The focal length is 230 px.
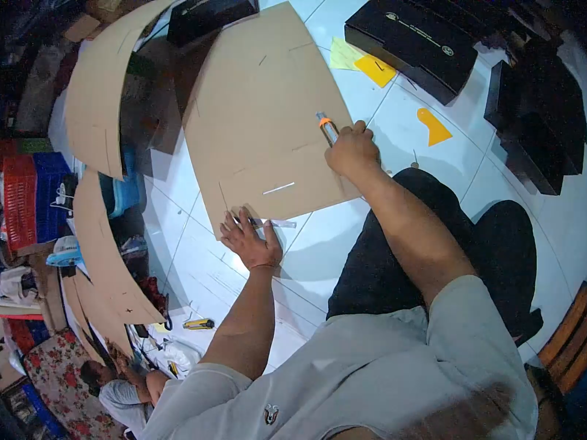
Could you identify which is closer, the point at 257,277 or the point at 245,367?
the point at 245,367

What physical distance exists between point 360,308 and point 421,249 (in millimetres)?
210

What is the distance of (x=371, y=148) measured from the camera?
40.4 centimetres

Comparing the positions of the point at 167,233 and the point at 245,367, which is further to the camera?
the point at 167,233

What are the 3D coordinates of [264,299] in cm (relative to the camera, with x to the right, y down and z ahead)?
(-6.1, 16.7, 45.1)

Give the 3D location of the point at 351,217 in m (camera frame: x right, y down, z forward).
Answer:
(0.132, -0.005, 0.504)

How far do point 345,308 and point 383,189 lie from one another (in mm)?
276

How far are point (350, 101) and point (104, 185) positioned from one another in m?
0.74

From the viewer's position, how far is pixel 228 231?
0.56 meters

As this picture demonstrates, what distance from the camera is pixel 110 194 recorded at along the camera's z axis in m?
0.51

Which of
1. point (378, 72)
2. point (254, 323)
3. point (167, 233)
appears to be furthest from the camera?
point (167, 233)

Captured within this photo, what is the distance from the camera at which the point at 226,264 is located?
612 mm

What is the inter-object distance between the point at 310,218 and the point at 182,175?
393mm

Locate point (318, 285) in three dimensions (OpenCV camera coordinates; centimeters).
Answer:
(6.3, 16.1, 53.9)

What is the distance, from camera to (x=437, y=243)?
0.28 metres

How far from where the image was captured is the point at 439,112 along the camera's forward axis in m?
0.43

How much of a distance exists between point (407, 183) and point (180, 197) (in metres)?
0.60

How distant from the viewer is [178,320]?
68.7 centimetres

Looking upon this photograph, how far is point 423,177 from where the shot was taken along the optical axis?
405 mm

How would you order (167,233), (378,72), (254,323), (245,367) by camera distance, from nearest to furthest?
(245,367)
(254,323)
(378,72)
(167,233)

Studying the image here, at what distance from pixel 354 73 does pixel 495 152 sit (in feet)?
1.42

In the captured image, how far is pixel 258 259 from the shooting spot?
53.3cm
